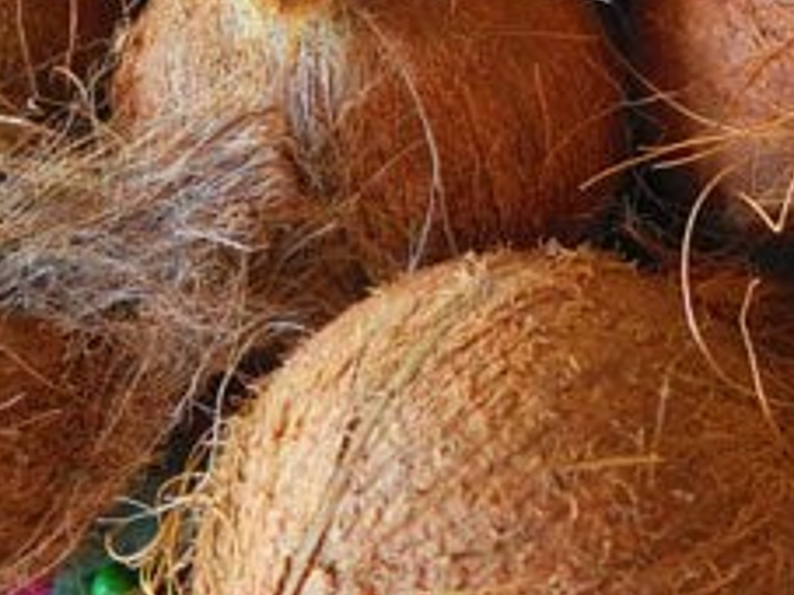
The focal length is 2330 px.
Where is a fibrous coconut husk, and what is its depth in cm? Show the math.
Pixel: (410, 85)
Edge pixels: (124, 47), (624, 120)
Span in pixels = √((624 - 124)² + (120 - 47)²) = 505 px
True span ≈ 11.9 cm
Distance from the camera = focal length · true span / span in pixels = 2330 · 11.9 / 505 = 54.9 cm
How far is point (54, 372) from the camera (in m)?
0.543
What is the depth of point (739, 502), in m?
0.484
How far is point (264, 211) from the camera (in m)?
0.531
